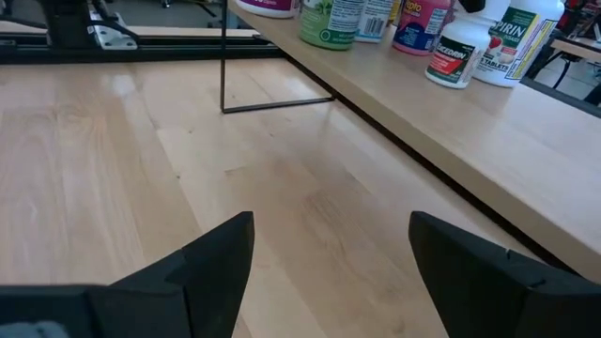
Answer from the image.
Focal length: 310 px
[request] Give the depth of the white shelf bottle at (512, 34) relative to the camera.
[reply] approx. 24.3 centimetres
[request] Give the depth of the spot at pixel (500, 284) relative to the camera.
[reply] approx. 6.3 centimetres
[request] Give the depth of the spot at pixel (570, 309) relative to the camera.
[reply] approx. 4.9 centimetres
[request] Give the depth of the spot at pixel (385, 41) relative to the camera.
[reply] approx. 31.6 centimetres
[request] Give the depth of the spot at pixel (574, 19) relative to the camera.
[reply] approx. 212.3 centimetres
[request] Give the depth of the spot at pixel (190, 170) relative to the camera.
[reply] approx. 32.0 centimetres
